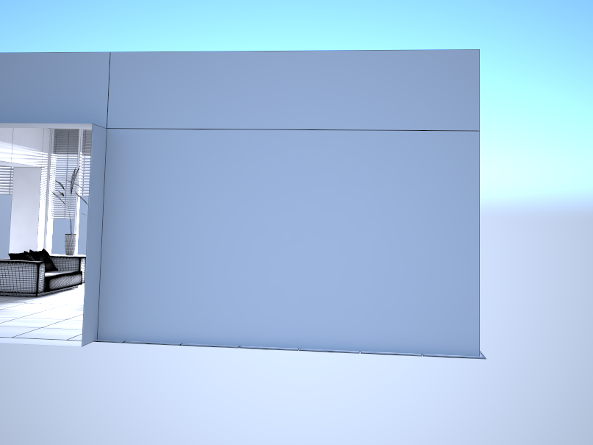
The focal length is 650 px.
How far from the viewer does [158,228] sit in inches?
269

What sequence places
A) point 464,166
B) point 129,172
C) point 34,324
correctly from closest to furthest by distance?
point 464,166 → point 129,172 → point 34,324

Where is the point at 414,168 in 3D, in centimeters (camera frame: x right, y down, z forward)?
(120, -55, 652)

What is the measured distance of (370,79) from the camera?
6.56 metres

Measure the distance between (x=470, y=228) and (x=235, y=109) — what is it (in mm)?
2690

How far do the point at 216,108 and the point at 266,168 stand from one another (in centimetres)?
84

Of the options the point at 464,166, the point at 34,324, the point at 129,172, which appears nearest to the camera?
the point at 464,166

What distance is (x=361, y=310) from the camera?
659 cm

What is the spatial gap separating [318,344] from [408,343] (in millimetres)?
899

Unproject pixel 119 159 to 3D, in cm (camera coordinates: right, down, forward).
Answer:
(-188, -66, 688)

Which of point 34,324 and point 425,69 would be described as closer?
point 425,69

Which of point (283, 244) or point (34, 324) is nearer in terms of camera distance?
point (283, 244)

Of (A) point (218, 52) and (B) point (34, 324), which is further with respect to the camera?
(B) point (34, 324)

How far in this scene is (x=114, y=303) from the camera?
689cm

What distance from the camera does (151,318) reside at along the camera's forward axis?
6.85 meters

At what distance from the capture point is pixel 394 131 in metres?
6.53

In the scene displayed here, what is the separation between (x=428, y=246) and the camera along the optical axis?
6505 millimetres

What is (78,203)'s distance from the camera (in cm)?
1349

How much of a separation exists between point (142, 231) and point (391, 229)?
8.48ft

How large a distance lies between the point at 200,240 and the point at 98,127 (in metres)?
1.58

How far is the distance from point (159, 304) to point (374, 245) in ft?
7.56

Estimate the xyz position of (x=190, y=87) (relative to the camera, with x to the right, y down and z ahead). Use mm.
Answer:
(-1123, -1423, 6785)

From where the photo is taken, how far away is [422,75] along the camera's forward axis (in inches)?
256
